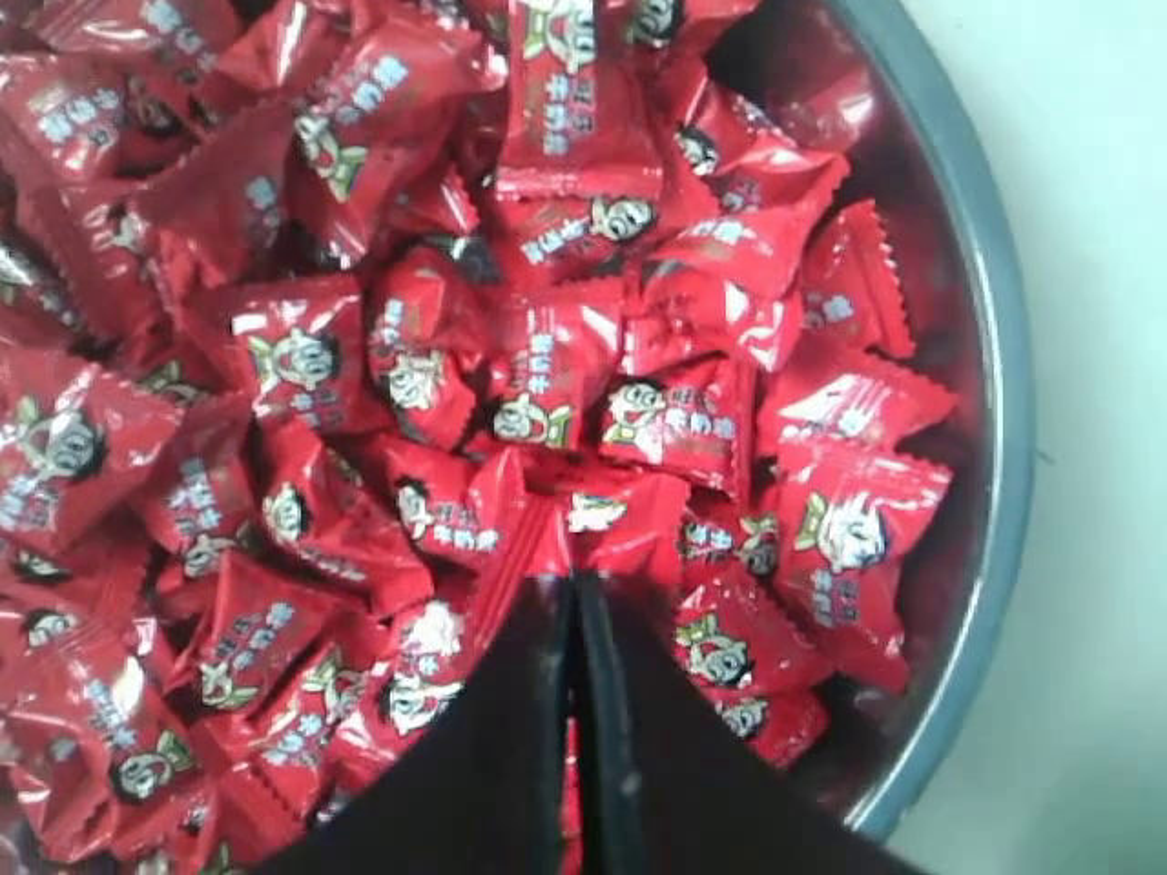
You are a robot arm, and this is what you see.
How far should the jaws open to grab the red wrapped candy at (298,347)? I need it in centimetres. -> 2.3cm
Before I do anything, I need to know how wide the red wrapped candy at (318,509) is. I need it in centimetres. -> 1.7cm
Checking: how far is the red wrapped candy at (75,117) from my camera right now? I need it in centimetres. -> 15.3cm
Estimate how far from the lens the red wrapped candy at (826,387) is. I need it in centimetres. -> 16.3cm
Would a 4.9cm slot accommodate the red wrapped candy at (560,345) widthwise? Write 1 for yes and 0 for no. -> 1
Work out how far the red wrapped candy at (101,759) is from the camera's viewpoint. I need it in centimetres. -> 17.0cm
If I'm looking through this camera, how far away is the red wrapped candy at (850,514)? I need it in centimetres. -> 15.7cm
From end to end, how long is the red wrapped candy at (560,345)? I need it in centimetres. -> 3.0cm
